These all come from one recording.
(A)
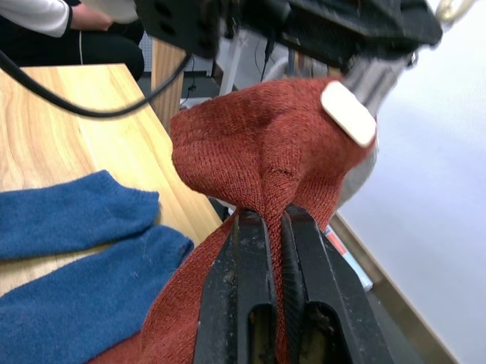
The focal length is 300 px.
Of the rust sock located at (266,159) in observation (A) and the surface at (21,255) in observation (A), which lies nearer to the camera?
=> the rust sock located at (266,159) in observation (A)
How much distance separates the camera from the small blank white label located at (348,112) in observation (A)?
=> approximately 10.4 cm
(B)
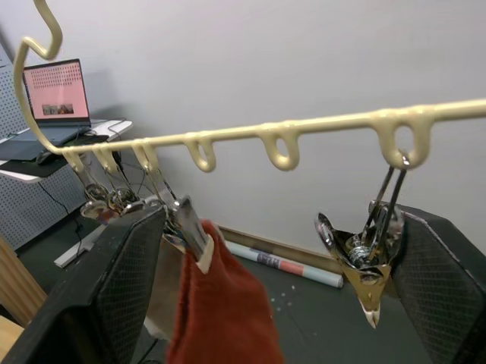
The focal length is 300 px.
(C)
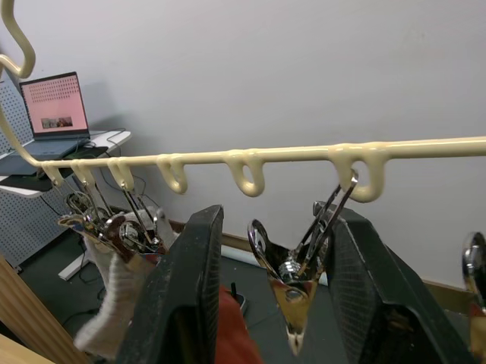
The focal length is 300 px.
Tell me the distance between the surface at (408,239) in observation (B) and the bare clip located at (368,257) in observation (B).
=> approximately 1.3 cm
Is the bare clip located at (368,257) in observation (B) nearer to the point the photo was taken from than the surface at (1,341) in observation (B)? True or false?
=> true
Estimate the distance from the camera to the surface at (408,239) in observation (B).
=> approximately 8.2 cm
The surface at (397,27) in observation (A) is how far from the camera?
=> approximately 9.8 cm
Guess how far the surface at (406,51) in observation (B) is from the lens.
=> approximately 65.4 cm
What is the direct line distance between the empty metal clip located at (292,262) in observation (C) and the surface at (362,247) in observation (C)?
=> approximately 2.5 cm
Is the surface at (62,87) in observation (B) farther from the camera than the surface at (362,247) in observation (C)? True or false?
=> true
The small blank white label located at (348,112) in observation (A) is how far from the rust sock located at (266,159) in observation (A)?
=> approximately 3.5 cm
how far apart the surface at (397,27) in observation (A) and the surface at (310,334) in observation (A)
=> approximately 9.9 cm
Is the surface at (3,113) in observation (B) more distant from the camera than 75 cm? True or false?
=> true
